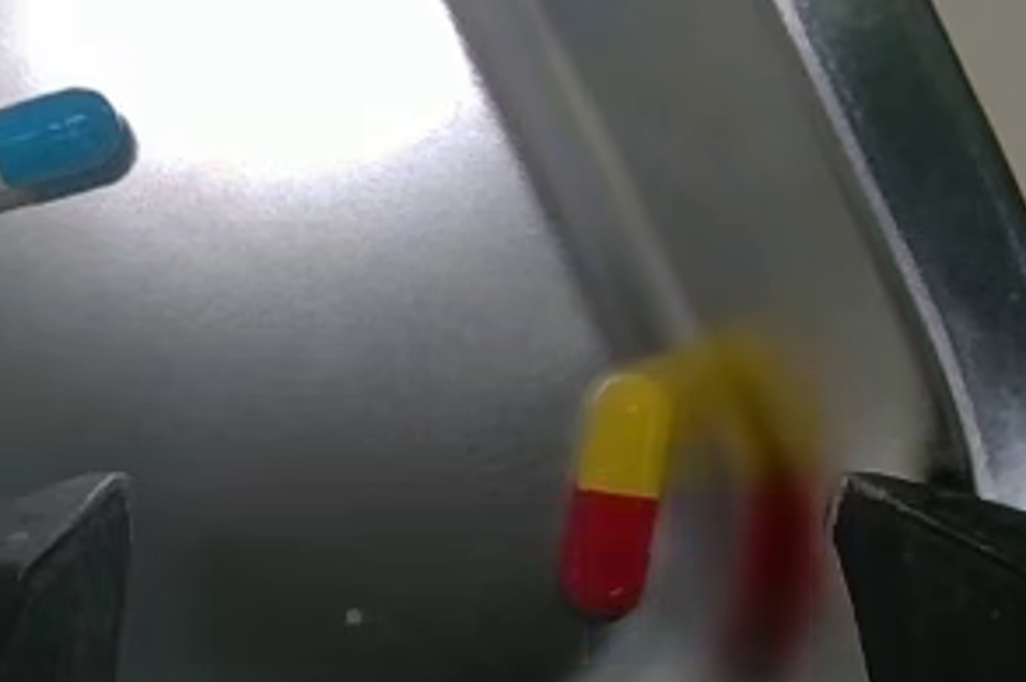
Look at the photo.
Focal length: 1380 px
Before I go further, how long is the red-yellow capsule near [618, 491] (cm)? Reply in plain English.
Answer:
It comes to about 2.2cm.
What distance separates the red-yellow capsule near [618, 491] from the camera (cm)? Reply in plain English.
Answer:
About 12.2cm.
